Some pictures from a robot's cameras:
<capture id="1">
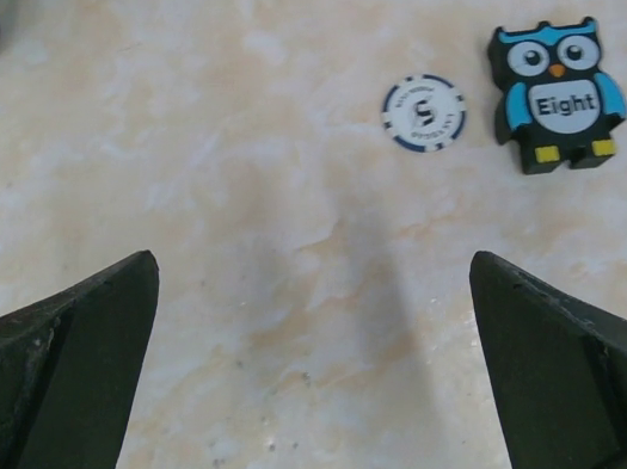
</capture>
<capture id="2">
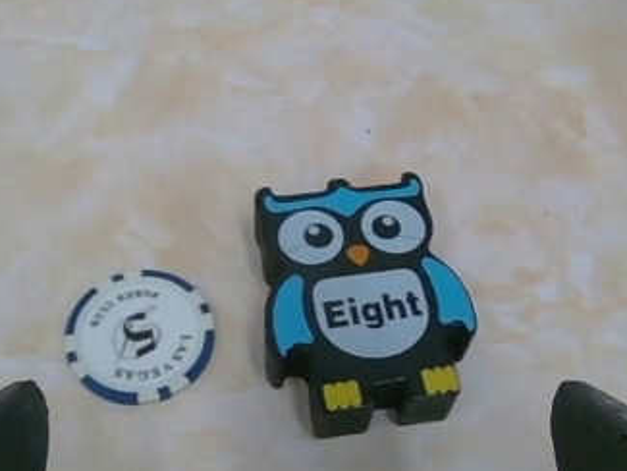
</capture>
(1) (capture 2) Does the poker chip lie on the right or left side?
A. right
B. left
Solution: B
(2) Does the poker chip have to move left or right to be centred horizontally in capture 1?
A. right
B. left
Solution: B
